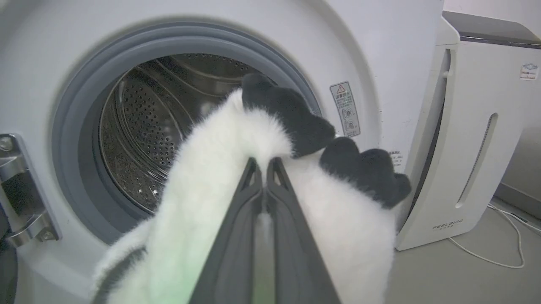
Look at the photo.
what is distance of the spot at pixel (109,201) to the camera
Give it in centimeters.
around 29.6 cm
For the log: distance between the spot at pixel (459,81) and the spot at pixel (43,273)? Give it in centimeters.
around 87.6 cm
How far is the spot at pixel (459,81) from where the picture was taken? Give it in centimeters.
around 49.8 cm
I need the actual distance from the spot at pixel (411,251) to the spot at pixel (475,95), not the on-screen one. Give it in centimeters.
around 56.6 cm
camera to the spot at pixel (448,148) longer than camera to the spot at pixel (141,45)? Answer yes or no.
yes
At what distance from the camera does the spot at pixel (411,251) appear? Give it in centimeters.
around 74.0 cm
